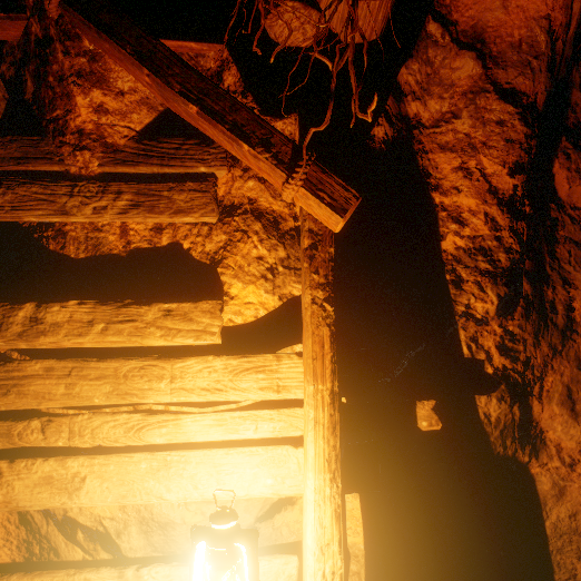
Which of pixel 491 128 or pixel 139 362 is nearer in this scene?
pixel 139 362

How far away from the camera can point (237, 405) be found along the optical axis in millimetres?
2196

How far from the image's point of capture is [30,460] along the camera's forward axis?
1.83 meters

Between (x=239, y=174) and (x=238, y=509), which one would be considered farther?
(x=238, y=509)

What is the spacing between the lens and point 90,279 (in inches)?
83.2

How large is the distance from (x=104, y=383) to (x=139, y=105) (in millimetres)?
1607

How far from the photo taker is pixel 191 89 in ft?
5.66

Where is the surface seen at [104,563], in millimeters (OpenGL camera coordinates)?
(-1134, -1663, -2207)

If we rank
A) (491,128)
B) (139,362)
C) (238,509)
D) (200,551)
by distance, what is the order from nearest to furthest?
(200,551)
(139,362)
(491,128)
(238,509)

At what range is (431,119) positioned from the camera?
235 cm

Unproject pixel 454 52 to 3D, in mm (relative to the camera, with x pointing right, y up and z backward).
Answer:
(1025, 1483, -2188)

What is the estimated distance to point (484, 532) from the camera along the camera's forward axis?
2.38m

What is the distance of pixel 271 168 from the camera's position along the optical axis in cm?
170

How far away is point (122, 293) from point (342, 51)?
1.85 m

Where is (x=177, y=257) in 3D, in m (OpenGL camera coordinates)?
(-0.70, 0.20, -2.21)

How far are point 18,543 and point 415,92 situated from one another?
12.8 feet

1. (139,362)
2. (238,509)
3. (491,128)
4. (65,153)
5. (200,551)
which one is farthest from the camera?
(238,509)

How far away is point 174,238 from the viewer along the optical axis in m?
2.22

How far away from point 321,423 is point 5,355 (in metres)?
1.99

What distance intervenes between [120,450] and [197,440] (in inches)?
24.9

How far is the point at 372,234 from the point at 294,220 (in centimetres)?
48

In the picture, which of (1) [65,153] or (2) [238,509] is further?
(2) [238,509]

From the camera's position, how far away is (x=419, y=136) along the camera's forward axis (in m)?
2.32
